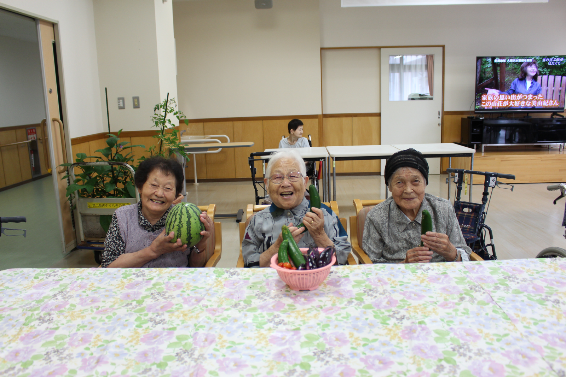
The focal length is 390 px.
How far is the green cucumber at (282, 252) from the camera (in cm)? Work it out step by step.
Edge pixels: (283, 240), (284, 262)
Physical size: about 6.6 cm
Size in pixels = sqrt((284 - 283)^2 + (262 - 240)^2) = 22 px
Distance from the camera = focal length * physical size / size in pixels = 390 * 6.6 / 22 = 117.0 cm
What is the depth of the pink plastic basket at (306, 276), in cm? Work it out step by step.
Edge pixels: (270, 260), (335, 262)
Physical size: about 18.8 cm
Size in pixels = sqrt((335 - 270)^2 + (262 - 260)^2) = 65 px
Distance from the camera = focal length * physical size / size in pixels = 390 * 18.8 / 65 = 112.8 cm
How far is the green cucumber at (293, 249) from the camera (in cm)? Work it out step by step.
Edge pixels: (283, 225), (304, 265)
Physical size: about 13.4 cm
Size in pixels = sqrt((304 - 283)^2 + (265 - 225)^2) = 45 px
Distance from the camera = focal length * physical size / size in pixels = 390 * 13.4 / 45 = 116.1 cm
